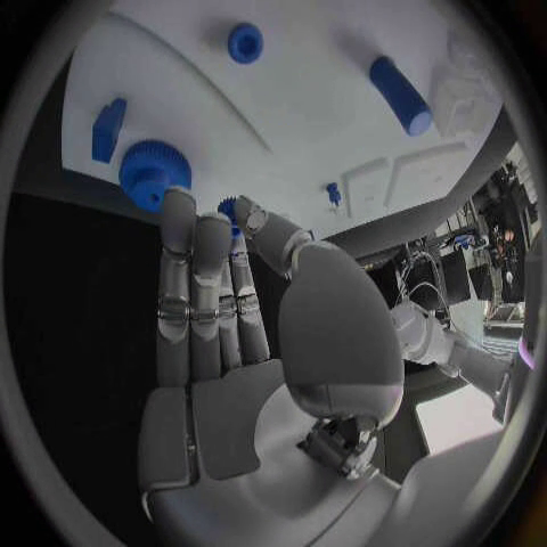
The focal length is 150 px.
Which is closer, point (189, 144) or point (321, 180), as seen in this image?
point (189, 144)

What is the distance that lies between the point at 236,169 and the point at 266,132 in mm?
43

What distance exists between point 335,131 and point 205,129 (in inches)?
3.63

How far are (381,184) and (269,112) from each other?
15.8 centimetres

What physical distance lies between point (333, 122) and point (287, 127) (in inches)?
1.28

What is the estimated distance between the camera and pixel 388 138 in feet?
0.308

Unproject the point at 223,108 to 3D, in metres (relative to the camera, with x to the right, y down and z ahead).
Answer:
(-0.028, -0.081, 0.072)

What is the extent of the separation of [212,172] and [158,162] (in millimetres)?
48

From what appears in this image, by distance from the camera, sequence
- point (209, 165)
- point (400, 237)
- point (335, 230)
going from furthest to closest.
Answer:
point (400, 237) > point (335, 230) > point (209, 165)

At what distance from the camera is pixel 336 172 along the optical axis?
5.47 inches

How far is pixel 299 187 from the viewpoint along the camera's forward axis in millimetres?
157

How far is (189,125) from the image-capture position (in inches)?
2.95

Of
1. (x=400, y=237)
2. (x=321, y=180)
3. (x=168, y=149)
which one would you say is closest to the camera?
(x=168, y=149)

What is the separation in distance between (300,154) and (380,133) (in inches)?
2.93

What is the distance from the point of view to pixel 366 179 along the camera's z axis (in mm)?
139

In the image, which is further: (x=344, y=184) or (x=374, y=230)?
(x=374, y=230)

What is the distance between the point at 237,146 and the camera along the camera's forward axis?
0.100 meters

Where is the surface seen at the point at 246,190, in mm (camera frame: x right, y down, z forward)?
(-23, -68, 149)

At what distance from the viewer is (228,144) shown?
0.317 feet

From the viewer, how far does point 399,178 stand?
5.39 inches

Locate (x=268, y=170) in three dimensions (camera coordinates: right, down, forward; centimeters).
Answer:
(-0.1, -7.5, 12.9)

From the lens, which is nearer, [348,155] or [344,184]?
[348,155]

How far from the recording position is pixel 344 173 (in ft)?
0.462
